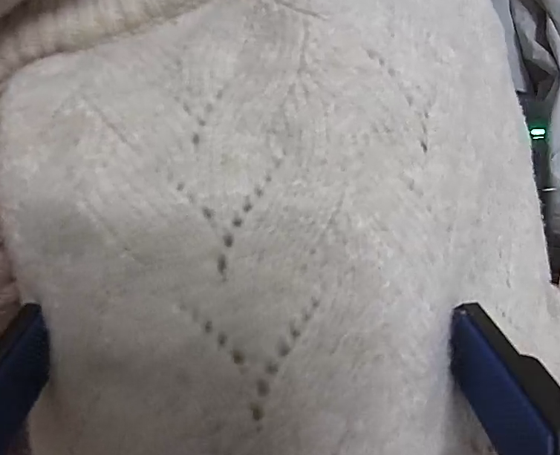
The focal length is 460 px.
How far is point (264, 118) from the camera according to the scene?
0.328 ft

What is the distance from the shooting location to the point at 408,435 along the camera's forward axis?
0.091m

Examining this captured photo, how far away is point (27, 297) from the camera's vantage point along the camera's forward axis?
0.103 meters

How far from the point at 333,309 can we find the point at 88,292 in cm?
5.5

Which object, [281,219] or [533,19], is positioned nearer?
[281,219]

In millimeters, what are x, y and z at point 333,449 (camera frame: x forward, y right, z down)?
(86, 12, 46)

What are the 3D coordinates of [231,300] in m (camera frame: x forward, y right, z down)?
(0.092, -0.010, 0.015)

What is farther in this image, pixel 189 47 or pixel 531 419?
pixel 189 47

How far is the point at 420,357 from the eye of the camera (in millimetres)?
94

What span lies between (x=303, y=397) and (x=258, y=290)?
0.079 ft

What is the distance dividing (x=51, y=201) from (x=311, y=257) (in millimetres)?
61

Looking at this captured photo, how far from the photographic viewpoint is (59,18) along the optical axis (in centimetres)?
10.4

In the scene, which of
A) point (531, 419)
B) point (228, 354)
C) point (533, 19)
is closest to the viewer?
point (531, 419)

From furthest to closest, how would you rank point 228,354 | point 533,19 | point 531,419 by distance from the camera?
point 533,19, point 228,354, point 531,419

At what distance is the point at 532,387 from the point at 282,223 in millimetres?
62

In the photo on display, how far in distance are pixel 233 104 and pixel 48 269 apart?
6.0cm

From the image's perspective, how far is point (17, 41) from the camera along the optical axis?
103 millimetres

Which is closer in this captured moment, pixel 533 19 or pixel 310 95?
pixel 310 95

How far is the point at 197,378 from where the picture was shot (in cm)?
9.0

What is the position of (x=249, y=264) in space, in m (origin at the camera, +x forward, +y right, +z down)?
(0.093, -0.006, 0.008)

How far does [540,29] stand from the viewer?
0.365 m

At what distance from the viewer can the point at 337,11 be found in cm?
10.7

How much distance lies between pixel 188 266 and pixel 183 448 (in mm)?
40
